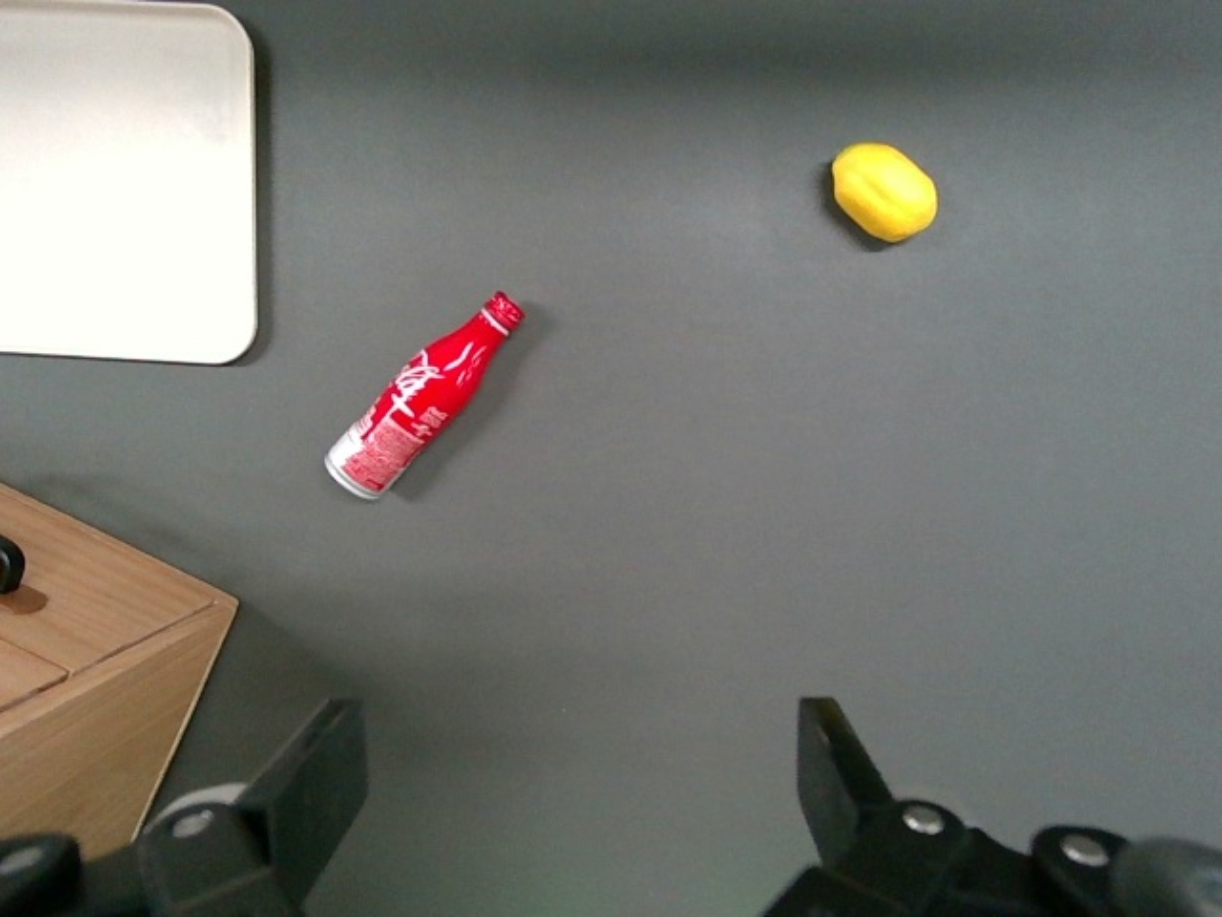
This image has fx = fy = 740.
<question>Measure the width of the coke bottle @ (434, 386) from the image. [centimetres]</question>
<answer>approx. 5.1 centimetres</answer>
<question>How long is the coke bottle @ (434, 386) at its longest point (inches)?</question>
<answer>approx. 7.5 inches</answer>
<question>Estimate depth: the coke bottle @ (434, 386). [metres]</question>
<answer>approx. 0.537 metres</answer>
